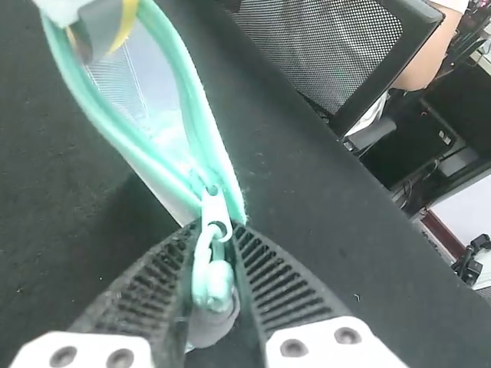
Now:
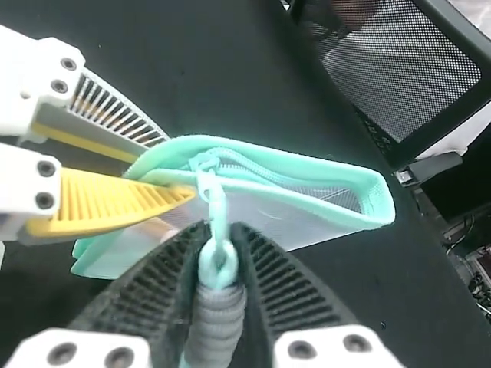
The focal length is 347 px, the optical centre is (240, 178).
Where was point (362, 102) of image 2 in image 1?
[292, 77]
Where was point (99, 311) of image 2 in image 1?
on the gripper
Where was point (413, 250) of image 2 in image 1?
[370, 214]
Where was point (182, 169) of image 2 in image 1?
moved
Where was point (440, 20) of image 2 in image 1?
out of view
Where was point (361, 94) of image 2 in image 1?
[290, 69]
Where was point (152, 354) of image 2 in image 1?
on the gripper
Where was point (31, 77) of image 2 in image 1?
out of view
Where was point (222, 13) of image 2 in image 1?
out of view
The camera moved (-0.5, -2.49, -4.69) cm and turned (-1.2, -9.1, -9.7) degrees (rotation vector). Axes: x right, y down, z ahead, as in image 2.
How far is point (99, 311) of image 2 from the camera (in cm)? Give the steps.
Same point in image 1: it moves with the camera, so can't triangulate
Estimated depth ≈ 8.5 cm
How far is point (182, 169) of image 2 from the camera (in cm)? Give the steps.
Same point in image 1: it moved, so can't triangulate
Estimated depth ≈ 16.1 cm
